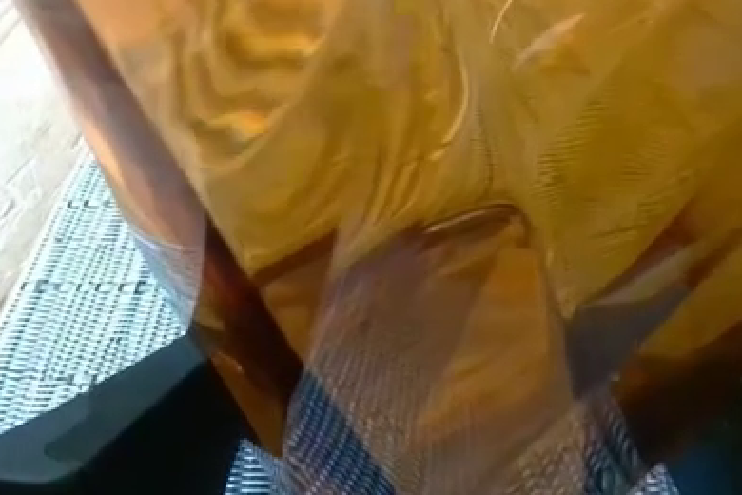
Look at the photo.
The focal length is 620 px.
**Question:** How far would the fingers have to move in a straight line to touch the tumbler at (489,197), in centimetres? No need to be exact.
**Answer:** 5 cm in a straight line.

